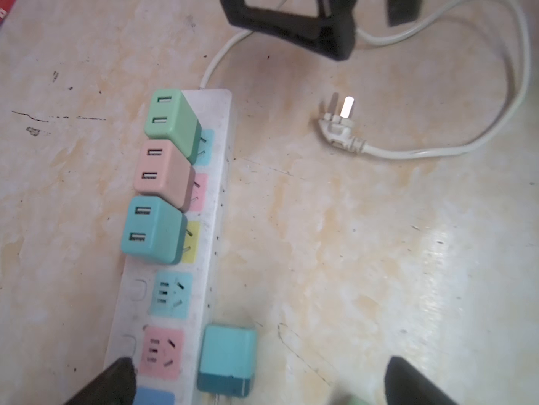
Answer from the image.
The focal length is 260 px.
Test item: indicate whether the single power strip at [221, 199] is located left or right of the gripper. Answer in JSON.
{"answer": "left"}
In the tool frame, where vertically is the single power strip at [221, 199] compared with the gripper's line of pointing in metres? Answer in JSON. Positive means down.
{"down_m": -0.003}
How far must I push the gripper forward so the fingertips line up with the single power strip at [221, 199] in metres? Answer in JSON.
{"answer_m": 0.160}
